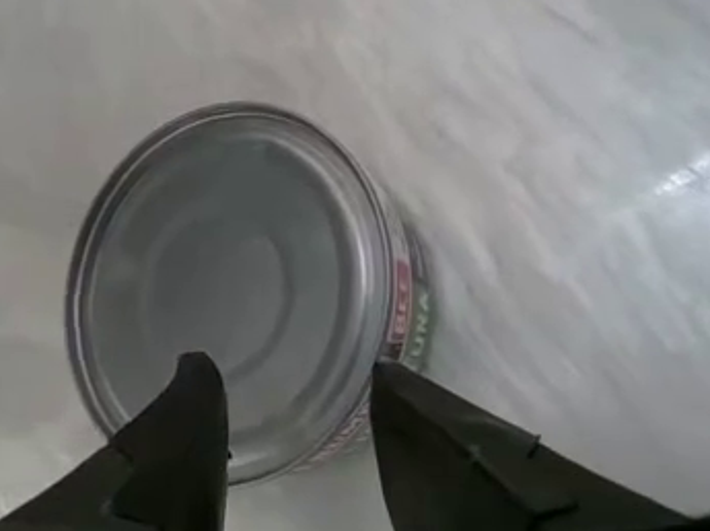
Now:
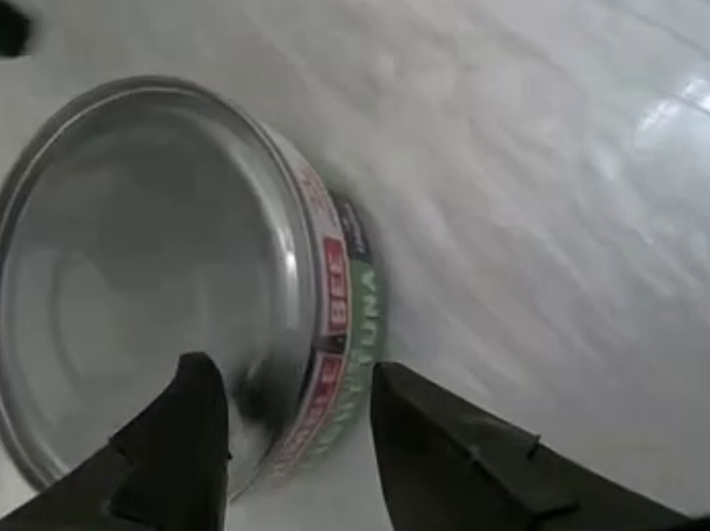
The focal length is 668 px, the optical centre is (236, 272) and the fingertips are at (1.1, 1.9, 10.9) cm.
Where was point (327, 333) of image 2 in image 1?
[390, 341]
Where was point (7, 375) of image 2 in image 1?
[89, 345]
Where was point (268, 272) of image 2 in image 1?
[345, 288]
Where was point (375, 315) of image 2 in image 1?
[424, 332]
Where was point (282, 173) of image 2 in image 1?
[373, 204]
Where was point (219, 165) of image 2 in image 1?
[310, 190]
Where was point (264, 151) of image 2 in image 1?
[358, 182]
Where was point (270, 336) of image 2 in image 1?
[345, 337]
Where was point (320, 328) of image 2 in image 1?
[386, 337]
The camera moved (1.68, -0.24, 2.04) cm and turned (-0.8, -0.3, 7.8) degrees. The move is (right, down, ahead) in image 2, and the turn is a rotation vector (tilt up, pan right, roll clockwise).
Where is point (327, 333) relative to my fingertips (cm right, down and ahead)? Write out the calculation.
In image 1: (390, 341)
Lens distortion: small
Corrected for the turn = (390, 341) rotated by (0.8, 0.3, -7.8) degrees = (401, 310)
Shift in x = 401 - 327 = 74 px
Pixels from centre = 401 - 236 = 165 px
Depth = (focal length · move right - pixels from centre · move ahead) / shift = (668 · 1.68 - 165 · 2.04) / 74 = (1122.24 - 336.6) / 74 = 785.64 / 74 = 10.6 cm
Right of the camera = (x - centre x) · depth / focal length = (327 - 236) · 10.6 / 668 = 1.4 cm
Down from the camera = (y - centre y) · depth / focal length = (333 - 272) · 10.6 / 668 = 1.0 cm
Offset = (right, down, depth) - fingertips = (1.4, 1.0, 10.6) - (1.1, 1.9, 10.9) = (0.3, -0.9, -0.3) cm
Would closing now pinch that exact spot? yes
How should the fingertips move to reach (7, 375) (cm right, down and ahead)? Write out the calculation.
In image 1: (89, 345)
Lens distortion: small
Corrected for the turn = (89, 345) rotated by (0.8, 0.3, -7.8) degrees = (103, 355)
Shift in x = 103 - 7 = 96 px
Pixels from centre = 103 - 236 = -133 px
Depth = (focal length · move right - pixels from centre · move ahead) / shift = (668 · 1.68 - (-133) · 2.04) / 96 = (1122.24 - (-271.32)) / 96 = 1393.56 / 96 = 14.5 cm
Right of the camera = (x - centre x) · depth / focal length = (7 - 236) · 14.5 / 668 = -5.0 cm
Down from the camera = (y - centre y) · depth / focal length = (375 - 272) · 14.5 / 668 = 2.2 cm
Offset = (right, down, depth) - fingertips = (-5.0, 2.2, 14.5) - (1.1, 1.9, 10.9) = (-6.1, 0.3, 3.6) cm
Would closing now pinch that exact spot? no
